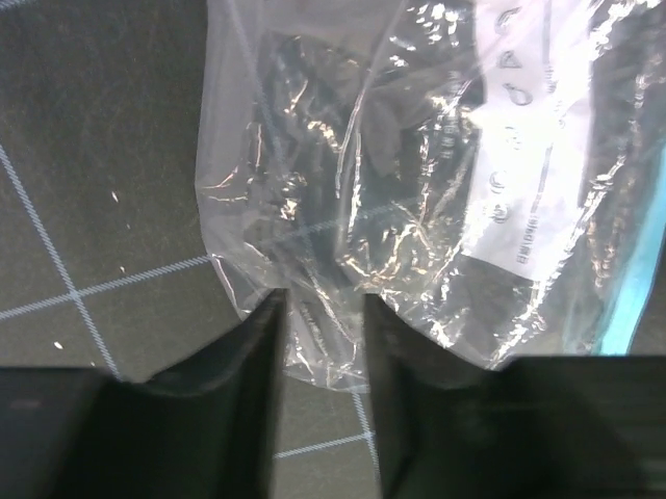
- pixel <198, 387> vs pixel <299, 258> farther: pixel <299, 258>
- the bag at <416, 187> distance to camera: 16.1 centimeters
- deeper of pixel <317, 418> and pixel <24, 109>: pixel <317, 418>
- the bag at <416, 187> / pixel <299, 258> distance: 5.6 centimeters
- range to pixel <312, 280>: 17.3 centimeters
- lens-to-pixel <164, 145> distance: 15.6 centimeters
